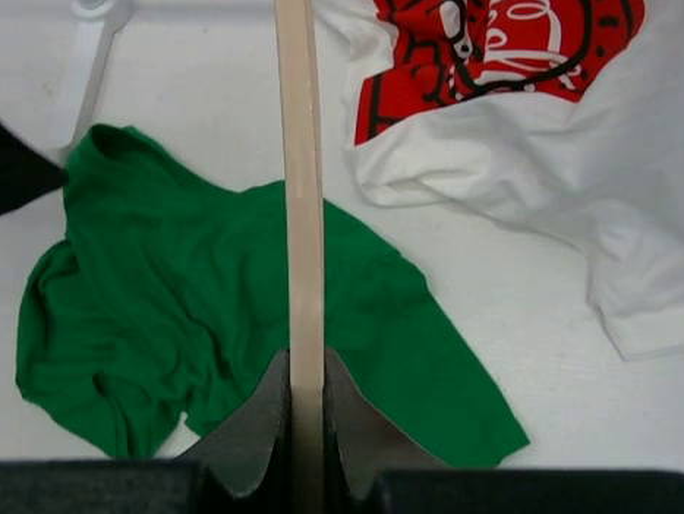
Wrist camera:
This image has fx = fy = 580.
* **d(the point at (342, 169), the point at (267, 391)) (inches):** 16
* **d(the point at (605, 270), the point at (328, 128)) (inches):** 10
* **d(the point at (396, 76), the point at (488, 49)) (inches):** 4
